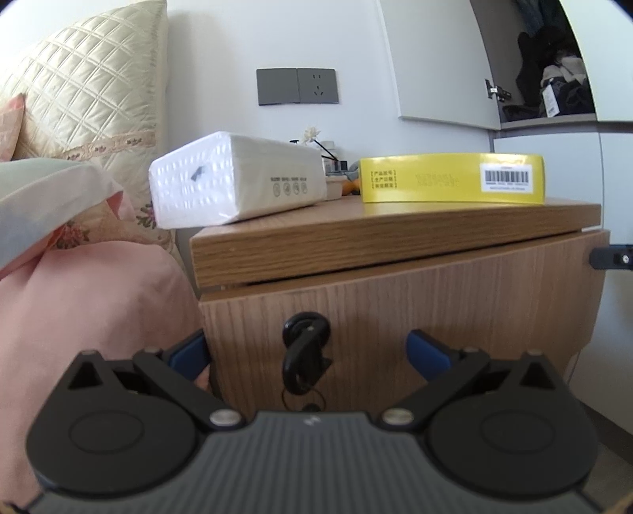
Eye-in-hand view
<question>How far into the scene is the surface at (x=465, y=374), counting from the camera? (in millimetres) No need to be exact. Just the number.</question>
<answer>76</answer>
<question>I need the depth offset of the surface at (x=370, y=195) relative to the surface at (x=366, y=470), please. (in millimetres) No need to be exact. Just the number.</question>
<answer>203</answer>
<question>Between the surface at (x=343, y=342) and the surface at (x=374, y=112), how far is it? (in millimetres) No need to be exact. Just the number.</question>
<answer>597</answer>
